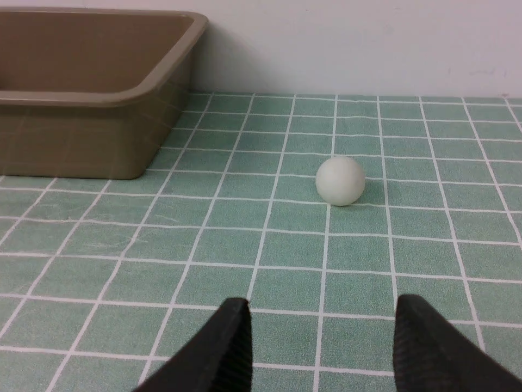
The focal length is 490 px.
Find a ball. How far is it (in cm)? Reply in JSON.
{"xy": [340, 180], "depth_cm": 38.9}
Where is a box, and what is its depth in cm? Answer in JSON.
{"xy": [57, 97], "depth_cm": 36.5}
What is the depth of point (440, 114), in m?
0.533
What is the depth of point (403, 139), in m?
0.492
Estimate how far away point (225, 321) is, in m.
0.100
